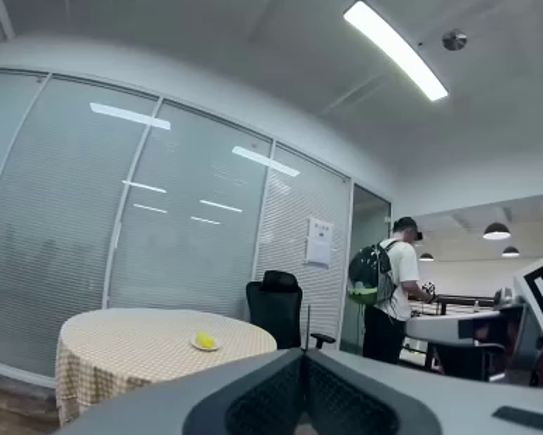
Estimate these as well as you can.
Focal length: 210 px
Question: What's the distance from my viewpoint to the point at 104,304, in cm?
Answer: 120.3 cm

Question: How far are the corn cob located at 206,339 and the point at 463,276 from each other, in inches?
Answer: 142.6 in

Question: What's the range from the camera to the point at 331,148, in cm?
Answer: 243.4 cm

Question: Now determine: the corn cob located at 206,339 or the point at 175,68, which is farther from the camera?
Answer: the point at 175,68

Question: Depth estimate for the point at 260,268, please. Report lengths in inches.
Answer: 70.5 in

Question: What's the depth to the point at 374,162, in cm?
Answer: 279.6 cm

